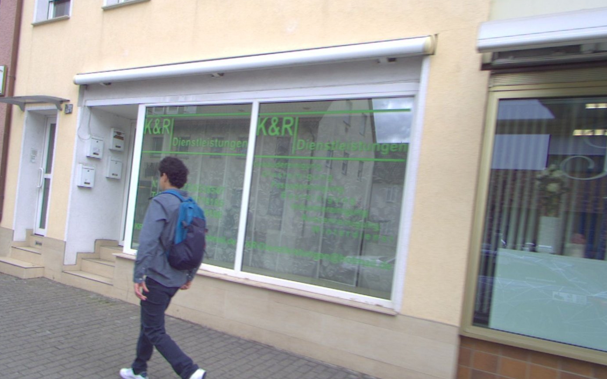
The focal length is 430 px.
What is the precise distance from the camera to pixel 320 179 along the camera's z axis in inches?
181

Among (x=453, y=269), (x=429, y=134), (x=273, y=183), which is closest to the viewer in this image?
(x=453, y=269)

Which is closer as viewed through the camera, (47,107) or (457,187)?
(457,187)

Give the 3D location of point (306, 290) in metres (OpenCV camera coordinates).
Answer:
(0.03, 1.01, 4.45)

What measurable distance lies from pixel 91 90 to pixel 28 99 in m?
1.45

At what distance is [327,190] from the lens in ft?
14.9

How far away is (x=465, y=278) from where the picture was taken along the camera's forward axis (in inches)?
147

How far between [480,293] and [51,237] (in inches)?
232

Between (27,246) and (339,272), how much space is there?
5.37 metres

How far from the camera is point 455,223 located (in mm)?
3838

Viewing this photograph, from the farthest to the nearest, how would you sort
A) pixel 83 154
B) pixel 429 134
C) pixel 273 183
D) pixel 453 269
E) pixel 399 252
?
pixel 83 154
pixel 273 183
pixel 399 252
pixel 429 134
pixel 453 269

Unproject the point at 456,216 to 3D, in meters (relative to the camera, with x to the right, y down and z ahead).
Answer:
(1.31, 0.24, 3.83)

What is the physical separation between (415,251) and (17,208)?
6.34 meters

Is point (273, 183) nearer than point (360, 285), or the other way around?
point (360, 285)

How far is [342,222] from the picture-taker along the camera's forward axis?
4.83 meters

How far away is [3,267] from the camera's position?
20.3 ft

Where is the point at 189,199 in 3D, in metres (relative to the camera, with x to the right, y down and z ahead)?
(-0.86, 0.07, 3.20)

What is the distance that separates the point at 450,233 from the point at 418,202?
38 centimetres

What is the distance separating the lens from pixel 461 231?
380 centimetres

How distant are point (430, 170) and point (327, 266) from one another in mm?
1950

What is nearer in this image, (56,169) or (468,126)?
(468,126)

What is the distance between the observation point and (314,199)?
546 centimetres

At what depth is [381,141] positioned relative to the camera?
5.10 m
